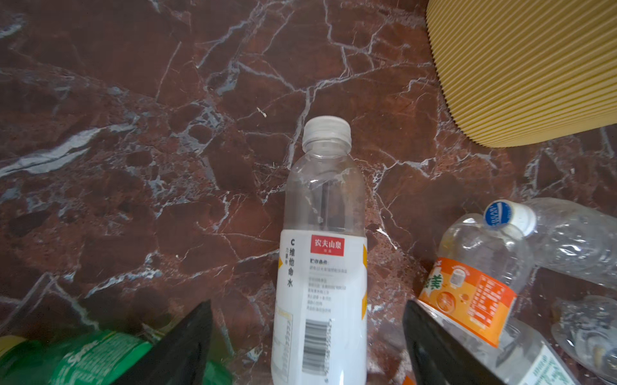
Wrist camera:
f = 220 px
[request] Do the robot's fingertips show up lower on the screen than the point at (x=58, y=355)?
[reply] No.
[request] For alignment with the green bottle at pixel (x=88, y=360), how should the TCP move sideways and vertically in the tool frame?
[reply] 0.135 meters left, then 0.060 meters down.
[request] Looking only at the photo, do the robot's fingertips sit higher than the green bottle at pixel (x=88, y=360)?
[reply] Yes.
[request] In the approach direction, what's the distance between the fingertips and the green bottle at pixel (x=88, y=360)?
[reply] 0.017 meters.
